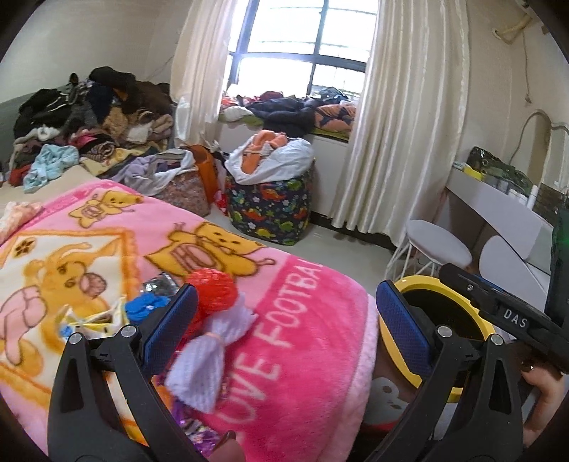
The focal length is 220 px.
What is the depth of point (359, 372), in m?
0.229
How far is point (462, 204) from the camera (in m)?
1.095
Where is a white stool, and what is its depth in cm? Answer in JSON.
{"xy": [433, 241], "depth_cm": 74.7}
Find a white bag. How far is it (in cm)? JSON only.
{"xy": [287, 162], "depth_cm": 108.9}
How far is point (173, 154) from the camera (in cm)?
128.2
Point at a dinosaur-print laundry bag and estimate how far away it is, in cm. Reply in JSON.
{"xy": [273, 212], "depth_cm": 120.9}
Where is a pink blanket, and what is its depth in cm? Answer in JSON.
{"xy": [301, 368], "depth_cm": 21.8}
